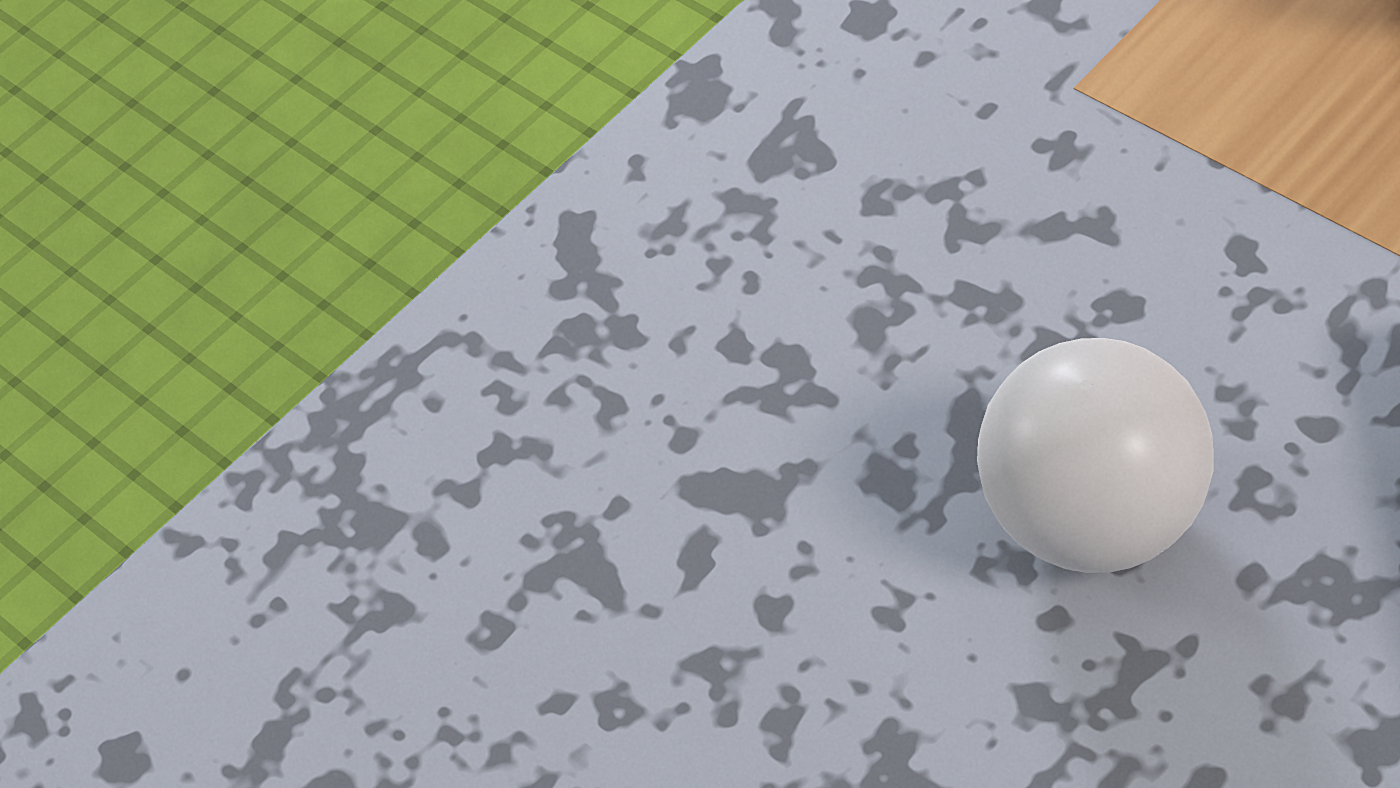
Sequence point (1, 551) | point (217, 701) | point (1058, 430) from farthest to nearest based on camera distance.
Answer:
point (1, 551) → point (217, 701) → point (1058, 430)

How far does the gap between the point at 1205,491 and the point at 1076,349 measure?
0.106ft

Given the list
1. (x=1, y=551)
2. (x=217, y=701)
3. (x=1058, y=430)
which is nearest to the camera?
(x=1058, y=430)

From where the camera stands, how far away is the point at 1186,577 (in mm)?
526

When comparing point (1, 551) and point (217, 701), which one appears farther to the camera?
point (1, 551)

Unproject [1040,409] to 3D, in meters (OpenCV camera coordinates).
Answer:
(0.056, 0.003, 0.506)

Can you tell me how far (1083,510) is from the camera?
0.50 metres

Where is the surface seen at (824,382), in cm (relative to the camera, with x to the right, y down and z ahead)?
(2.3, -0.2, 56.5)

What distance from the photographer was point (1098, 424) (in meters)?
0.50

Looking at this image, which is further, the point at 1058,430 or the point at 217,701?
the point at 217,701

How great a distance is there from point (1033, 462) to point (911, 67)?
130 mm

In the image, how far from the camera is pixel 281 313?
183.3 cm

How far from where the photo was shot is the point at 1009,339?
0.56 m

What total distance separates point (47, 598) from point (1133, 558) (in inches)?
51.31

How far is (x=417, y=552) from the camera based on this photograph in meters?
0.56

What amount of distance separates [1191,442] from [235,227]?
1.43 metres

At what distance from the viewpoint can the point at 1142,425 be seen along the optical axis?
50.2 centimetres

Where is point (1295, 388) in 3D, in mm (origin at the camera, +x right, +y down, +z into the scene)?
(106, -1, 546)

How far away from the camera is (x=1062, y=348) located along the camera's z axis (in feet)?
1.69

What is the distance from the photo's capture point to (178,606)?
22.08 inches

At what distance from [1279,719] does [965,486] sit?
0.238 feet

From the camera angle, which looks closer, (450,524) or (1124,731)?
(1124,731)

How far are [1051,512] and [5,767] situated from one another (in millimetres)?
192
